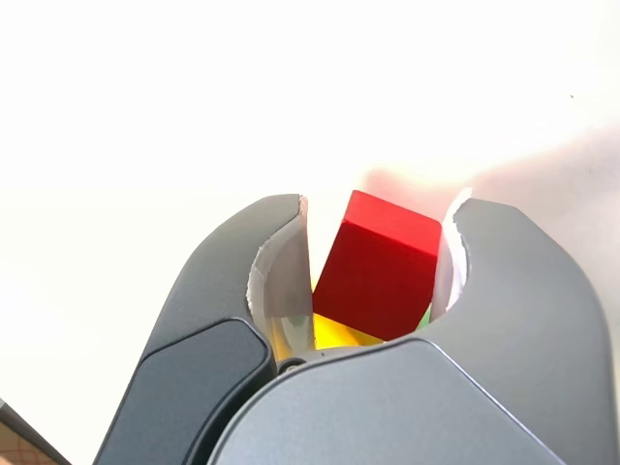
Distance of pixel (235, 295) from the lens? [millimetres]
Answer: approximately 80 mm
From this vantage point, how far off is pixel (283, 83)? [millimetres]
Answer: approximately 178 mm
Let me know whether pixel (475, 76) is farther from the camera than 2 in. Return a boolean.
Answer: true
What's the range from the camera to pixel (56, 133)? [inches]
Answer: approximately 9.6 in
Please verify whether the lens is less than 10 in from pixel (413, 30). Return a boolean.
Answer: true
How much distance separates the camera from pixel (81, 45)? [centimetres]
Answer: approximately 20.7 cm
